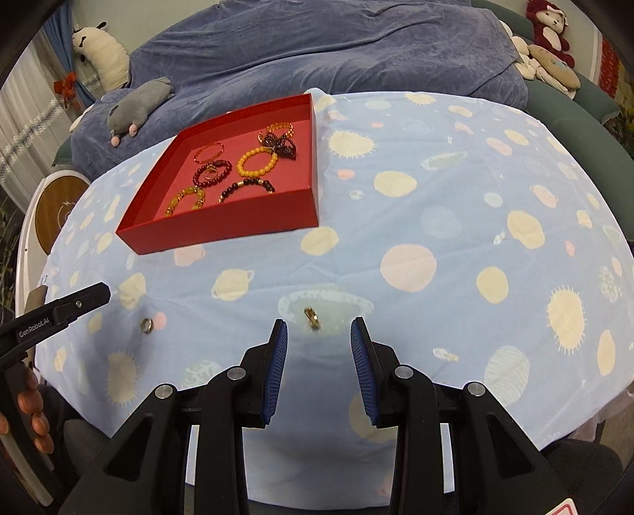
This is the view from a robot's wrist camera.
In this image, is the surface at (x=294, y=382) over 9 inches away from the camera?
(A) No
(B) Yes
(A)
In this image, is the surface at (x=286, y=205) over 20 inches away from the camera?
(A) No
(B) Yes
(A)
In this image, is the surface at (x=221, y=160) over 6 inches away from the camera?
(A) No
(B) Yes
(B)
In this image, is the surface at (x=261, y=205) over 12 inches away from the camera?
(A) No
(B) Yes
(A)
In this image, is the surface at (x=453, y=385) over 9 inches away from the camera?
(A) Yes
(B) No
(B)
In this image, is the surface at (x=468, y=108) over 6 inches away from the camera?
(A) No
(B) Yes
(B)
